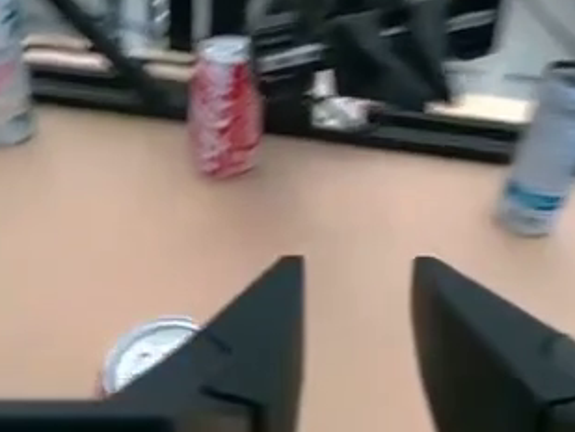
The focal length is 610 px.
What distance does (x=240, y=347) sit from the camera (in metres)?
0.072

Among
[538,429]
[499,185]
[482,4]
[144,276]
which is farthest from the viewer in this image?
[499,185]

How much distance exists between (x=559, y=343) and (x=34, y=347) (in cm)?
40.8

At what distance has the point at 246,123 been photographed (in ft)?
1.806

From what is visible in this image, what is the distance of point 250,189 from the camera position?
1.927ft

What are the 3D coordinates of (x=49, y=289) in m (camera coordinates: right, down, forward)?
(-0.178, 0.055, 0.459)

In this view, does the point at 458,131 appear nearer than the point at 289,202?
No

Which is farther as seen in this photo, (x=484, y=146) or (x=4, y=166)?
(x=484, y=146)

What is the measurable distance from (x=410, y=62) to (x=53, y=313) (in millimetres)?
306

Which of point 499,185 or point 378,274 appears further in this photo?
point 499,185

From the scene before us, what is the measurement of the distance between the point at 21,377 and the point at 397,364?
0.840ft

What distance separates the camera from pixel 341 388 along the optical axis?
42.1 centimetres

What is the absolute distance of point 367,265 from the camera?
522 millimetres

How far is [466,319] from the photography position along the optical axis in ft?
0.259

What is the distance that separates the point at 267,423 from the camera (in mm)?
67

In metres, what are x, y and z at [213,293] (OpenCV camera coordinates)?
(-0.058, 0.060, 0.477)

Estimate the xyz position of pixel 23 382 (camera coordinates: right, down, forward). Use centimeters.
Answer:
(-16.9, 10.6, 39.5)

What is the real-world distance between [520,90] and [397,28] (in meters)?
2.519

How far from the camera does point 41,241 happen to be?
0.499 metres

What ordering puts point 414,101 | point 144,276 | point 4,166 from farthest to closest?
1. point 4,166
2. point 144,276
3. point 414,101

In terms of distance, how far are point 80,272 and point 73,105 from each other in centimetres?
26.7

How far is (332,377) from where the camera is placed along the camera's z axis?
428mm

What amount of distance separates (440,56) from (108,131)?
389mm
